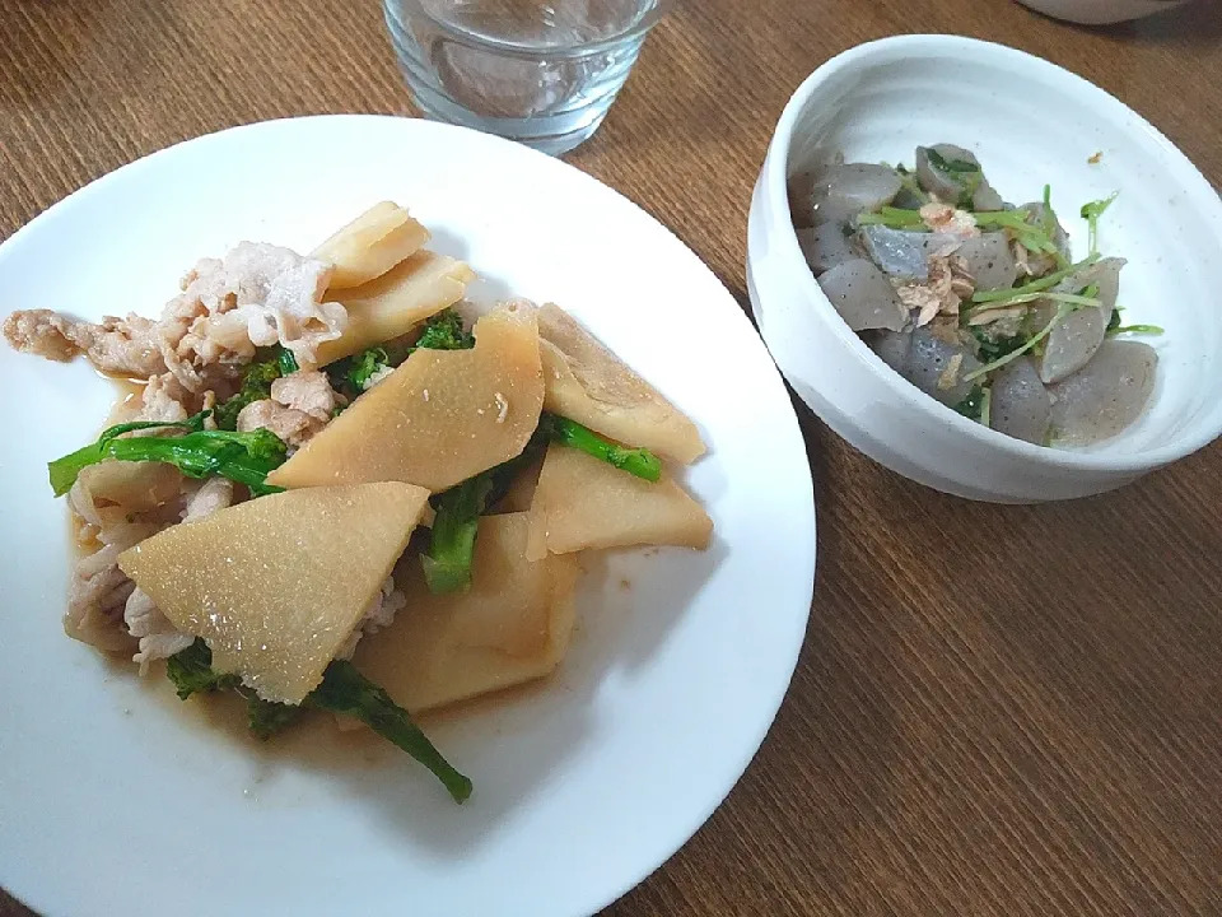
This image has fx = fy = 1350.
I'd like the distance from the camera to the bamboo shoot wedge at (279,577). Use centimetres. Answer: 33.8 centimetres.
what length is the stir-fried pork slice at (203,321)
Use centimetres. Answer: 9.2 centimetres.
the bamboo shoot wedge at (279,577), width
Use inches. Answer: 1.9 inches.
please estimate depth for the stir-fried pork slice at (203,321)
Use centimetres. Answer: 37.9 centimetres.
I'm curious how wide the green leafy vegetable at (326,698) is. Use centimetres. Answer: 2.1 centimetres.
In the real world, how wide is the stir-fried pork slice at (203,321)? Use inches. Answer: 1.3 inches.
